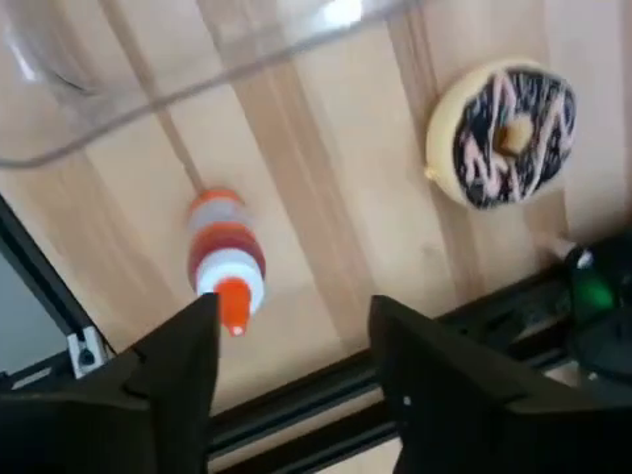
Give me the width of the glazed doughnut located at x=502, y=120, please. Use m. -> About 0.081 m across.
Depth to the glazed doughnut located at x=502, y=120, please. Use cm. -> That's 23.1 cm.
